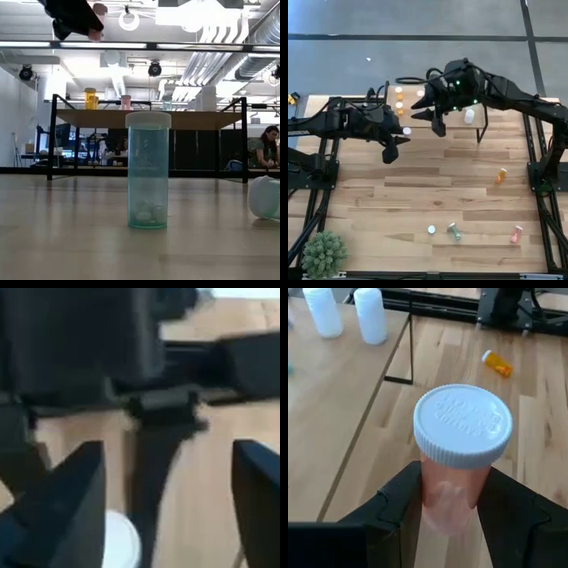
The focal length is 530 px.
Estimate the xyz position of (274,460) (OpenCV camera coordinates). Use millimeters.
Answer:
(24, 6, 96)

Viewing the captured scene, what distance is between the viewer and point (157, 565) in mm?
502

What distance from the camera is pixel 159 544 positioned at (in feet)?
1.686

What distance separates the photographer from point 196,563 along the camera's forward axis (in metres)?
0.504

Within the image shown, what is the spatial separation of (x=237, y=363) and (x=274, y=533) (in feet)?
0.446

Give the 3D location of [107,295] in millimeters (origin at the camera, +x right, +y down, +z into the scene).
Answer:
(-11, -45, 174)

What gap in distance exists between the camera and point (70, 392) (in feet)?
0.604

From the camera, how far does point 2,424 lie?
0.627 ft

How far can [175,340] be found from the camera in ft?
2.189

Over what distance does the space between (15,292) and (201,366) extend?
0.083 metres

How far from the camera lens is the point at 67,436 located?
23.16 inches

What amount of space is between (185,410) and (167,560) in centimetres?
31.8

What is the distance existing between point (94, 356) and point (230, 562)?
373 mm

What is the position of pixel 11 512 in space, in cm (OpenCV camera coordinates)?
(-1.8, 1.2, 7.5)

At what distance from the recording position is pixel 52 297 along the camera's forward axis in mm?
173

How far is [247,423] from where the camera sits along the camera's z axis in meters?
0.602
